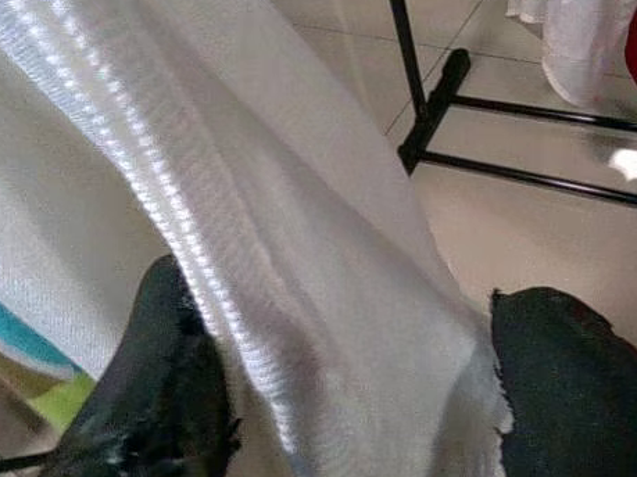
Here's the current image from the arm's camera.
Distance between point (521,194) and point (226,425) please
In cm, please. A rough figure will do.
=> 89 centimetres
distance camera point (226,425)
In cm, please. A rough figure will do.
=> 7 centimetres
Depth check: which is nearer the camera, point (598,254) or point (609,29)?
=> point (609,29)
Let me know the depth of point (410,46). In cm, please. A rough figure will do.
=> 88 centimetres
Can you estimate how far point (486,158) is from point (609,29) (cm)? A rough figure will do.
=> 33 centimetres
